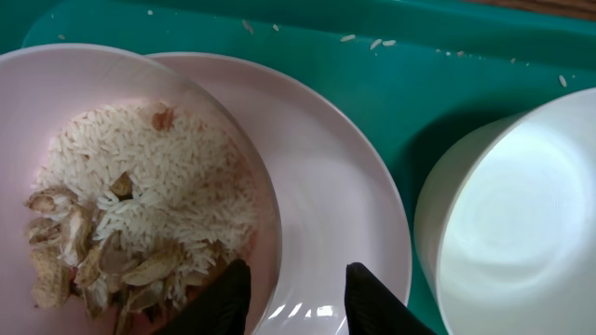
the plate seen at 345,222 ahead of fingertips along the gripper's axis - 5.2 cm
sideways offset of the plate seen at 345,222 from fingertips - right by 2.4 cm
